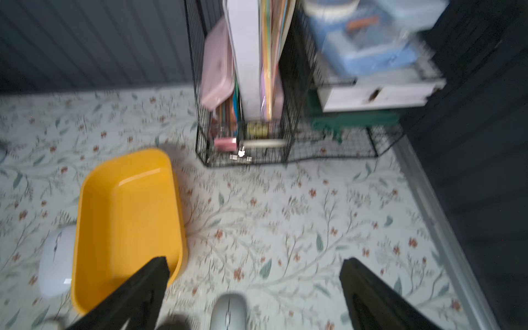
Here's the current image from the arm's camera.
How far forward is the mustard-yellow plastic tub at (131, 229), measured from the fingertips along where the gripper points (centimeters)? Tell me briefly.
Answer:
Around 20.8 centimeters forward.
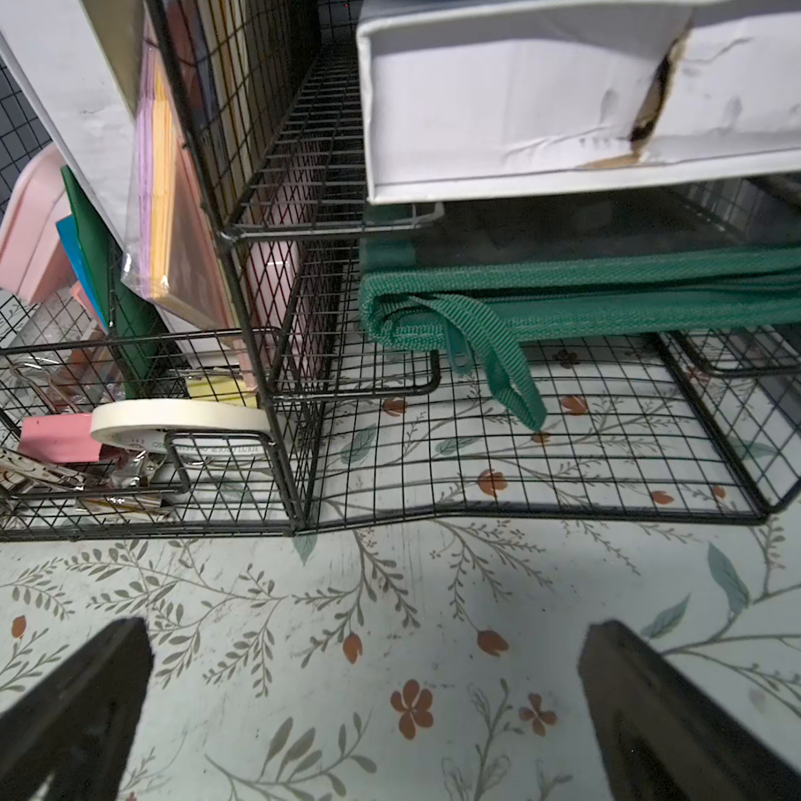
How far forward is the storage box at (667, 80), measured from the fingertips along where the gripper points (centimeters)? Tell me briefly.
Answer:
Around 8.1 centimeters forward.
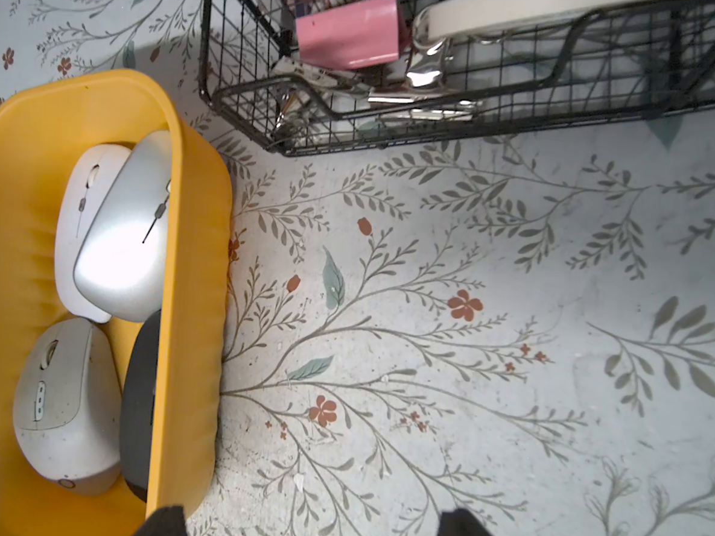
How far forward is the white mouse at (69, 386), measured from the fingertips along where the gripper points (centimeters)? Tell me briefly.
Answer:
Around 14.3 centimeters forward.
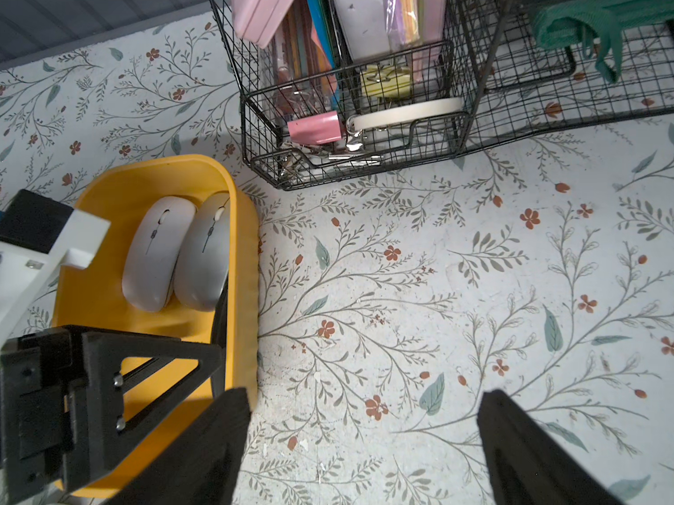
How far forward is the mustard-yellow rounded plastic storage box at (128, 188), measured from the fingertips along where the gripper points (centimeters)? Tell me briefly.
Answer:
Around 21.7 centimeters forward.
